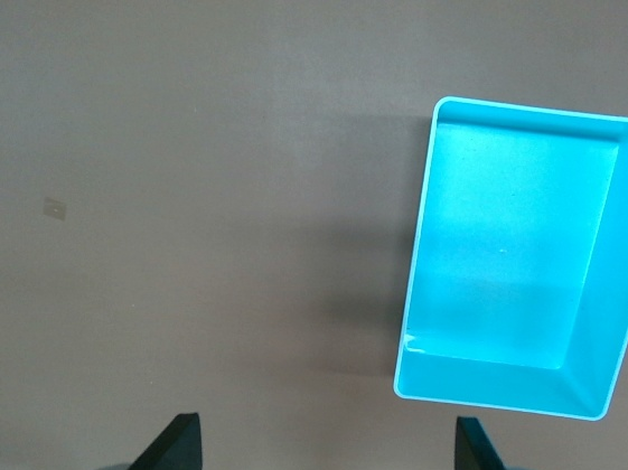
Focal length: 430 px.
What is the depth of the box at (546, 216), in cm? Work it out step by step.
Actual size ≈ 32.4 cm
Opposite edges: (519, 411), (562, 111)
Size in pixels = √((562 − 519)² + (411 − 111)²) = 303 px
Distance from the camera = focal length × actual size / size in pixels = 430 × 32.4 / 303 = 46.0 cm
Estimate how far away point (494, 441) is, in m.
0.61
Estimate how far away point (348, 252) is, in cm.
54.4
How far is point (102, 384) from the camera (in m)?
0.61
